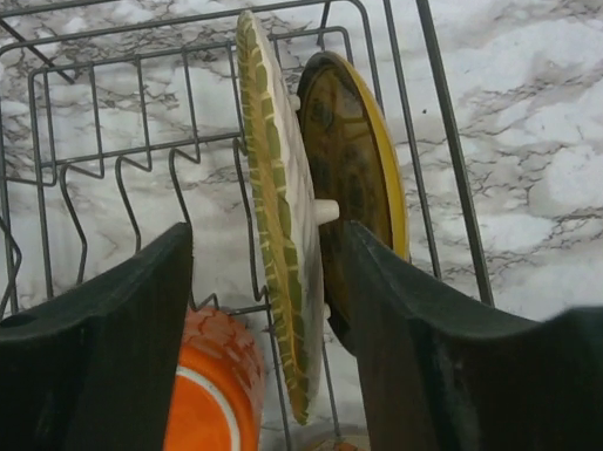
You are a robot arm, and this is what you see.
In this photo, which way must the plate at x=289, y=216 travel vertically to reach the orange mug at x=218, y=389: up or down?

down

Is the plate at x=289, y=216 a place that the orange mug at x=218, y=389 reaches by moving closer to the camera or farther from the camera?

closer

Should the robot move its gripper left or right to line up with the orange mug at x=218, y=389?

left

